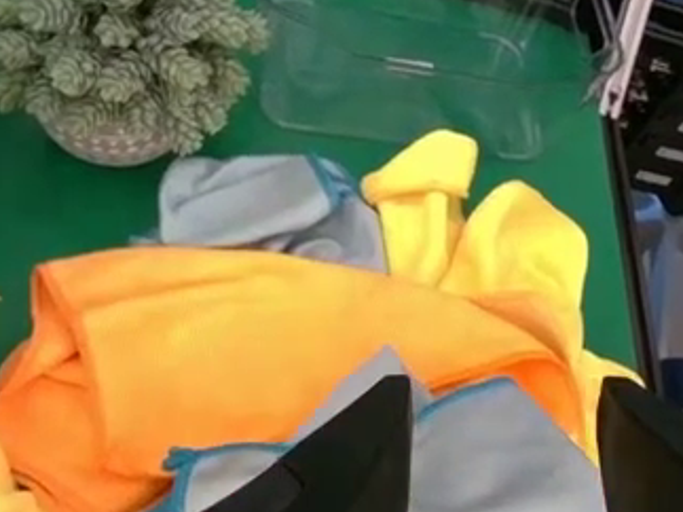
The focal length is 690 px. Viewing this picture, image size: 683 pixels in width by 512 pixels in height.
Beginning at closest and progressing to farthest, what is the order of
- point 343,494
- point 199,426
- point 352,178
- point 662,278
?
point 343,494, point 199,426, point 352,178, point 662,278

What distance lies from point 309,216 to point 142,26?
0.133 meters

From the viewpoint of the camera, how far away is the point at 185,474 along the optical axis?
0.953 ft

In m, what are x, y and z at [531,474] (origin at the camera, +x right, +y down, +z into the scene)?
(0.073, 0.084, 0.252)

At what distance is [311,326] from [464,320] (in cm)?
8.0

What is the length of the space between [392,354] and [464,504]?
91 millimetres

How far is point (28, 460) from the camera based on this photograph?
33.8cm

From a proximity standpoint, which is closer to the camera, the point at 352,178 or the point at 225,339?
the point at 225,339

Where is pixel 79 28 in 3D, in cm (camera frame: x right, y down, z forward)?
(-13.0, -11.3, 36.5)

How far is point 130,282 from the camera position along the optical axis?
0.384 m

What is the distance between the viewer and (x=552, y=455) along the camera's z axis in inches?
10.20

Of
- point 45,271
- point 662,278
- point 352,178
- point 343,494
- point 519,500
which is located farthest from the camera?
point 662,278

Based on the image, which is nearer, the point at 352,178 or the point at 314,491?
the point at 314,491

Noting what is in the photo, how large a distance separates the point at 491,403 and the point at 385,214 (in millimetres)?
161

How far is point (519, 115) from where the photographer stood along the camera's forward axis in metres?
0.562

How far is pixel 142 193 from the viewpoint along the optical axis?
0.448 metres

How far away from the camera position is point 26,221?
1.385ft

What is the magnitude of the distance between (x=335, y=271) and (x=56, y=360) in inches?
5.84

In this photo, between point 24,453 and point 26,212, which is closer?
point 24,453

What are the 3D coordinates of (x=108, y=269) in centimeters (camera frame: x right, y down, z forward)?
(-12.4, 0.8, 38.8)

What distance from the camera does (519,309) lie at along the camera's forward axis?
1.156 ft

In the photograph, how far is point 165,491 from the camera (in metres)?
0.328

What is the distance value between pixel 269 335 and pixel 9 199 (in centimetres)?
18.4
